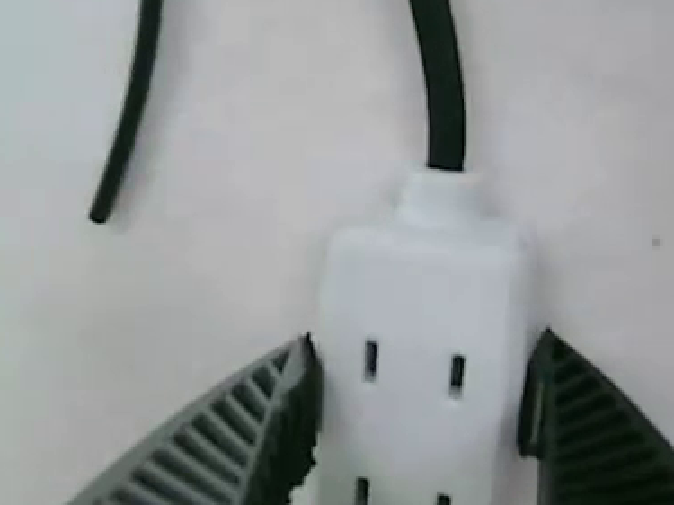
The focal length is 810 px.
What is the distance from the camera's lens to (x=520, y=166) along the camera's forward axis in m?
0.111

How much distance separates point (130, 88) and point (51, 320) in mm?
43

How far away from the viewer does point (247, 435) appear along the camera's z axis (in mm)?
105

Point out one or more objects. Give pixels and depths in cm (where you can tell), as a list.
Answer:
- white outlet socket block [423,407]: 11.0 cm
- thinner black cord [151,2]

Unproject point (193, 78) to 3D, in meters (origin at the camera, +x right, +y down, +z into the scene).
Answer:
(-0.021, -0.025, 0.118)

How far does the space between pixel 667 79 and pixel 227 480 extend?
7.4cm

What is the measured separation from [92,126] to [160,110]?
0.47 inches

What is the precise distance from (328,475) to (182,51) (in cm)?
6.4

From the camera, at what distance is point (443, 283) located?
105 millimetres

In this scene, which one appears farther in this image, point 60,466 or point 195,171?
point 60,466

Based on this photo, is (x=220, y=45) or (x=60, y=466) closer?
(x=220, y=45)

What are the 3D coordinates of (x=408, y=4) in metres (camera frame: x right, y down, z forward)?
(0.010, -0.033, 0.107)

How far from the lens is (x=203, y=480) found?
0.317ft

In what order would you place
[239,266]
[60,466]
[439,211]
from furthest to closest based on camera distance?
[60,466] → [239,266] → [439,211]

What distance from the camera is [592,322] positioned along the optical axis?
0.380 ft

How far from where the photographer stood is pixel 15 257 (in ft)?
0.445

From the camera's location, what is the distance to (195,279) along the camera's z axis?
129 millimetres

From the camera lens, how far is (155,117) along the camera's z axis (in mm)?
122
